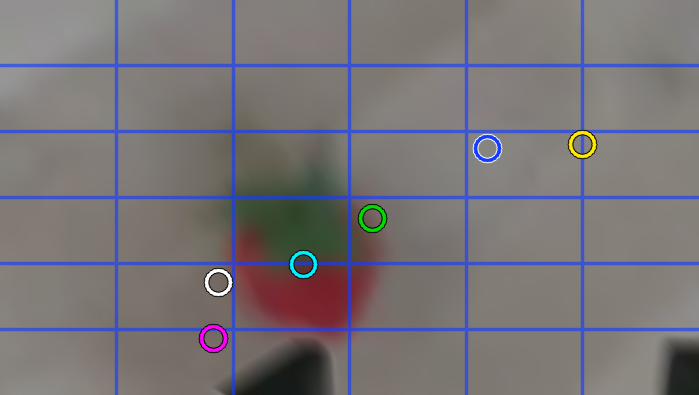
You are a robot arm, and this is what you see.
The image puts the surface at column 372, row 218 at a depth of 0.180 m.
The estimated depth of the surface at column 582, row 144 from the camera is 0.188 m.
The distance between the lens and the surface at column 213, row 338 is 0.176 m.
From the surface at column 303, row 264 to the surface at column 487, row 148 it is 0.062 m.
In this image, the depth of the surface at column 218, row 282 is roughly 0.176 m.
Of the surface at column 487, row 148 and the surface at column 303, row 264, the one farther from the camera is the surface at column 487, row 148.
